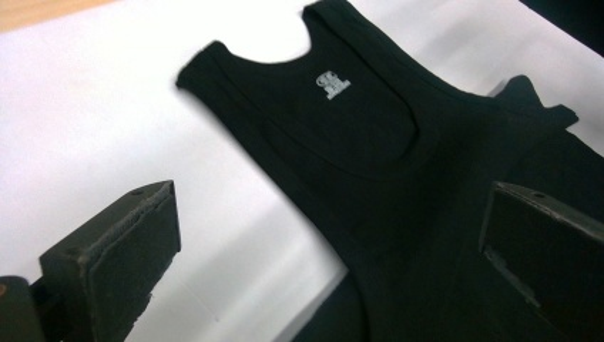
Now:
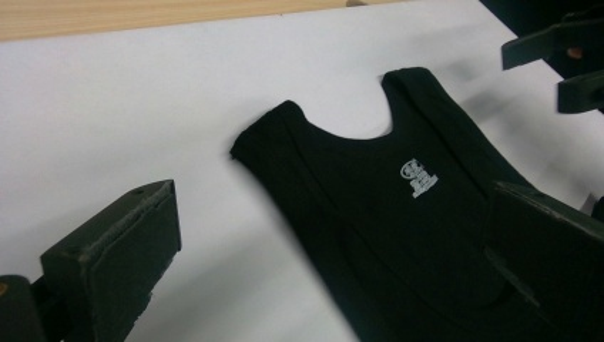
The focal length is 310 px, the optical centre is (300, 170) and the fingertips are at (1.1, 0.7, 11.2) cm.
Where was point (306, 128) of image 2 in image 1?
[233, 61]
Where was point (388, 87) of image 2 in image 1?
[307, 18]
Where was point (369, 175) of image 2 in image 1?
[288, 87]
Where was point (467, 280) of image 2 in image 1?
[372, 149]
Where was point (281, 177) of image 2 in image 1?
[215, 96]
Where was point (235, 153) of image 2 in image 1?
[180, 84]
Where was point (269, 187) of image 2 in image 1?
[208, 103]
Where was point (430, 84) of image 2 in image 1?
[345, 10]
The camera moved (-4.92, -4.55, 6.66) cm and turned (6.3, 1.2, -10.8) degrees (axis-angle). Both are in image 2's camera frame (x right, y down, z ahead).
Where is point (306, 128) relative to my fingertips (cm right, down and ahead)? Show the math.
Match in image 1: (233, 61)
Lens distortion: small
Corrected for the turn = (233, 61) rotated by (-6.3, -1.2, 10.8) degrees = (246, 87)
Parallax in x = 246 - 306 = -60 px
Pixels from centre = 246 - 300 = -54 px
Depth = (focal length * move right - pixels from centre * move ahead) / parallax = (310 * (-4.92) - (-54) * 6.66) / (-60) = (-1525.2 - (-359.64)) / (-60) = -1165.56 / (-60) = 19.4 cm
Right of the camera = (x - centre x) * depth / focal length = (306 - 300) * 19.4 / 310 = 0.4 cm
Down from the camera = (y - centre y) * depth / focal length = (128 - 170) * 19.4 / 310 = -2.6 cm
From the fingertips = (right, down, depth) - fingertips = (0.4, -2.6, 19.4) - (1.1, 0.7, 11.2) = (-0.7, -3.3, 8.2) cm
Between the fingers? no
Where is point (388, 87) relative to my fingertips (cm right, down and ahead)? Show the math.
Match in image 1: (307, 18)
Lens distortion: small
Corrected for the turn = (307, 18) rotated by (-6.3, -1.2, 10.8) degrees = (324, 61)
Parallax in x = 324 - 388 = -64 px
Pixels from centre = 324 - 300 = 24 px
Depth = (focal length * move right - pixels from centre * move ahead) / parallax = (310 * (-4.92) - 24 * 6.66) / (-64) = (-1525.2 - 159.84) / (-64) = -1685.04 / (-64) = 26.3 cm
Right of the camera = (x - centre x) * depth / focal length = (388 - 300) * 26.3 / 310 = 7.5 cm
Down from the camera = (y - centre y) * depth / focal length = (87 - 170) * 26.3 / 310 = -7.0 cm
From the fingertips = (right, down, depth) - fingertips = (7.5, -7.0, 26.3) - (1.1, 0.7, 11.2) = (6.4, -7.7, 15.1) cm
Between the fingers? no
